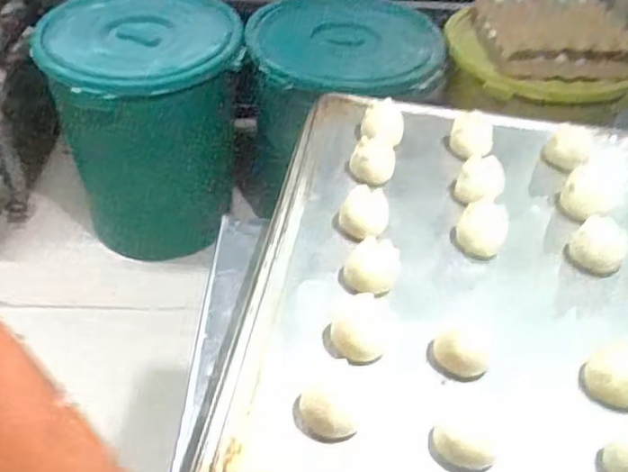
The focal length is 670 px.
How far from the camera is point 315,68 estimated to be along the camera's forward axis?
139.8 cm

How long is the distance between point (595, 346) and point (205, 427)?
27.6cm

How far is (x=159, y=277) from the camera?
1568 millimetres

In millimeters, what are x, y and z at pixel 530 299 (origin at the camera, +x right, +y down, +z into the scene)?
(166, 49, 513)

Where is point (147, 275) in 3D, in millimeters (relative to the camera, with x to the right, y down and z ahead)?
(-394, 92, 1582)

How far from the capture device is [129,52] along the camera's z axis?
4.881ft

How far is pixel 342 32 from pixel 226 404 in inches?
45.88

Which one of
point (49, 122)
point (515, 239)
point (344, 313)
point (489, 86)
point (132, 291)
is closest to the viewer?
point (344, 313)

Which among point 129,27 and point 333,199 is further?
point 129,27

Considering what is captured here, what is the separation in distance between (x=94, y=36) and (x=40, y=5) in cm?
26.1

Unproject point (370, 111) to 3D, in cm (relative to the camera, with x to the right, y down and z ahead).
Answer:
(5.3, -11.8, 63.3)

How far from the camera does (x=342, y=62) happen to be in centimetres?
141.7

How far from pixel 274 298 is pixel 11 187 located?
133.0 centimetres

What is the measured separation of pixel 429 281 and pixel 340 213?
0.303 feet

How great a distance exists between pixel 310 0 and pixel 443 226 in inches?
41.84

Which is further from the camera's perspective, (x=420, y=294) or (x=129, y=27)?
(x=129, y=27)

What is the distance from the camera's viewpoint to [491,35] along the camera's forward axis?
1.404 metres

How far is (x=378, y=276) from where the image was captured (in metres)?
0.509

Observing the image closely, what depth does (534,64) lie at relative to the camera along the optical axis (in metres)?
1.313

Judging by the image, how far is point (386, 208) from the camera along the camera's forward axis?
540mm

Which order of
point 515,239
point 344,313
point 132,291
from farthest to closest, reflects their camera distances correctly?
point 132,291 → point 515,239 → point 344,313

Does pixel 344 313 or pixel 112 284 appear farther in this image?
pixel 112 284

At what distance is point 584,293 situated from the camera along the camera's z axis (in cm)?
51.5
